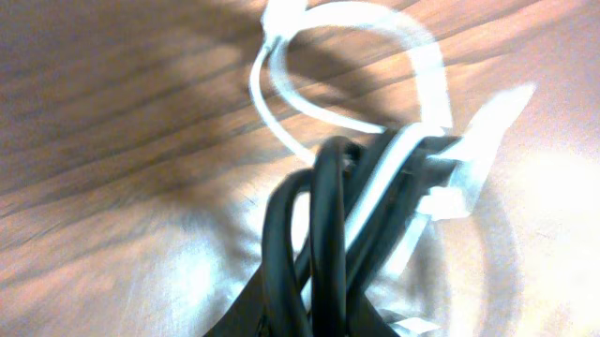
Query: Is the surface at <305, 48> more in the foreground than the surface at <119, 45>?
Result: no
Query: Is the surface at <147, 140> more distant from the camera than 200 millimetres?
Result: no
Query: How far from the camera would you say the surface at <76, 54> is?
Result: approx. 121 millimetres
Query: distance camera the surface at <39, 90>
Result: approx. 118 millimetres
